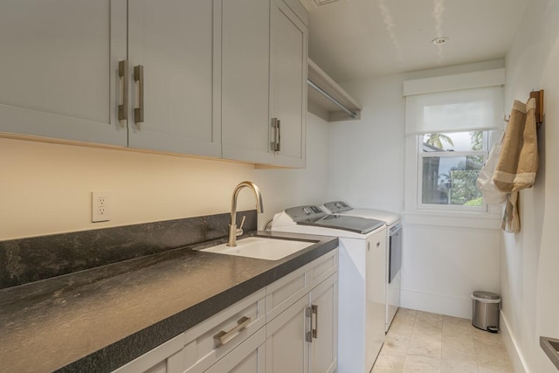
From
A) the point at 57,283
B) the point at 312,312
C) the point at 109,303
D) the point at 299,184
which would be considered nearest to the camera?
the point at 109,303

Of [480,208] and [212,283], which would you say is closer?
[212,283]

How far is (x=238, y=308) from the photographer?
41.5 inches

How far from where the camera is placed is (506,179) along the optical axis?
176 centimetres

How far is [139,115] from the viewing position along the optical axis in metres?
1.01

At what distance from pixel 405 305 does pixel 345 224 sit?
1.70 meters

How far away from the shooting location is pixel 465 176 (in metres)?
3.10

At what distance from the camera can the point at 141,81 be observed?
1001 millimetres

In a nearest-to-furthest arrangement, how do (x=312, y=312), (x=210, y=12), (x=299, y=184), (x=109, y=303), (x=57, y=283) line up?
(x=109, y=303), (x=57, y=283), (x=210, y=12), (x=312, y=312), (x=299, y=184)

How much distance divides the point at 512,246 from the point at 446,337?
94cm

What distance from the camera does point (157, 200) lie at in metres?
1.50

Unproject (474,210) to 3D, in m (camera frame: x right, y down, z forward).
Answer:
(1.90, 0.24, 3.02)

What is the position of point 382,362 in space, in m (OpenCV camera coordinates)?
(0.76, 1.30, 2.29)

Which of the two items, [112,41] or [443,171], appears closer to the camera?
[112,41]

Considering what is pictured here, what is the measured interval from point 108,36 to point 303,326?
145 centimetres

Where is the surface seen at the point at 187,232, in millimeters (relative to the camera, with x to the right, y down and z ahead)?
(-485, 244, 1633)

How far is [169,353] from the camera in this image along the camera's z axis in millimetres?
782

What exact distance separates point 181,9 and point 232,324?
1156 mm

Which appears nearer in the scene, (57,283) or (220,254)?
(57,283)

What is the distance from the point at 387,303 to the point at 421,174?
140 centimetres

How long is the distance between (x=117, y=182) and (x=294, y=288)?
0.92m

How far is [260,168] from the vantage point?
226 centimetres

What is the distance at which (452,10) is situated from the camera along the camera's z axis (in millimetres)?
2117
